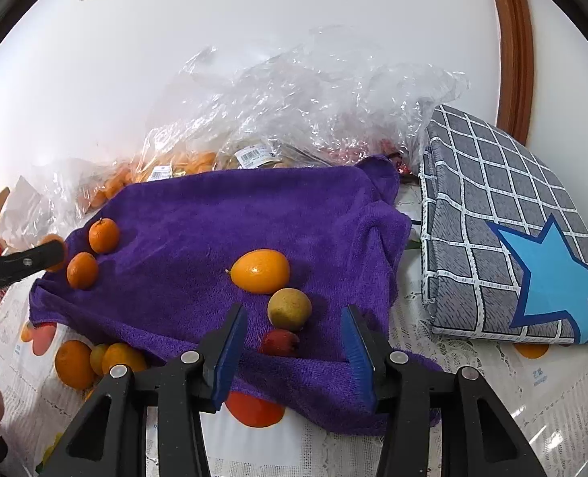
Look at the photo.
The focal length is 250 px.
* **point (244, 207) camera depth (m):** 0.270
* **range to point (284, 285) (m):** 0.164
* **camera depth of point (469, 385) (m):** 0.053
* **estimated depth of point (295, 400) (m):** 0.103
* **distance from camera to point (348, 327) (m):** 0.098
